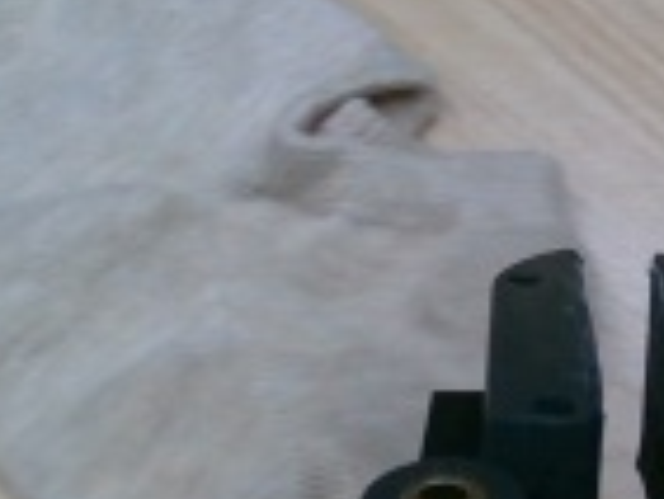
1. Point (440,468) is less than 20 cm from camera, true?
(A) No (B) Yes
B
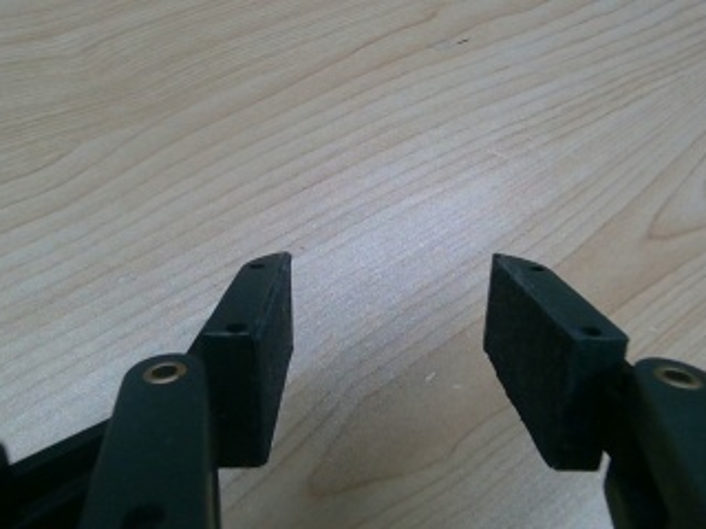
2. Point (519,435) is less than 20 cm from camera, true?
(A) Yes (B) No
A
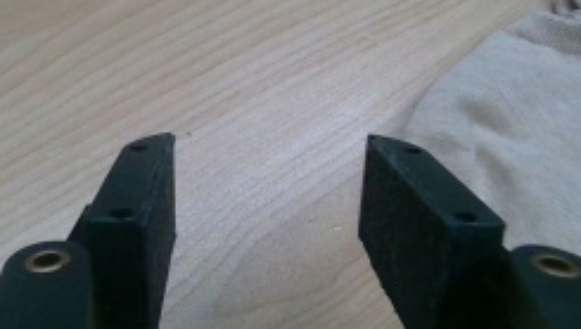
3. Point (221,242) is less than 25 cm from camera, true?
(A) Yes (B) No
A
